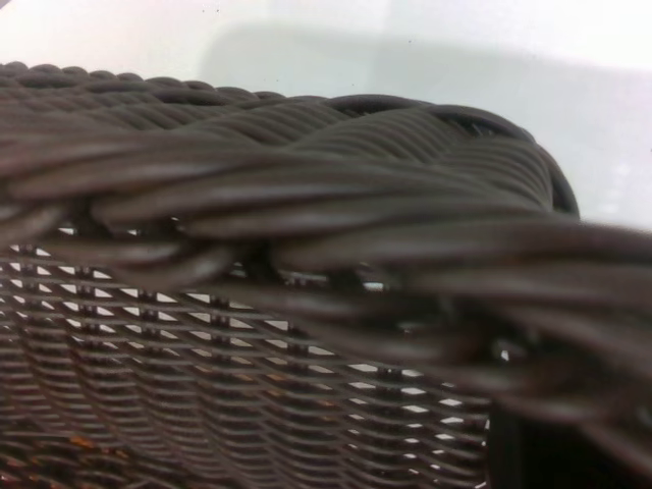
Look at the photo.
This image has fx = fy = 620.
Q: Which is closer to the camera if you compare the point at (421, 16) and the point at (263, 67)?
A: point at (421, 16)
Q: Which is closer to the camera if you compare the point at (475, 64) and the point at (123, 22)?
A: point at (475, 64)
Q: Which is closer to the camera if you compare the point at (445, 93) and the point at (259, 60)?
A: point at (445, 93)
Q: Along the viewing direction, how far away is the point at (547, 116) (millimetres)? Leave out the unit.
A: 276
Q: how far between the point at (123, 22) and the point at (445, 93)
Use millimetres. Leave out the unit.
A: 219
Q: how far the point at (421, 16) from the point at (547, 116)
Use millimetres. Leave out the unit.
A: 77
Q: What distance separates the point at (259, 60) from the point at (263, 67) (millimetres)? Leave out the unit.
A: 5
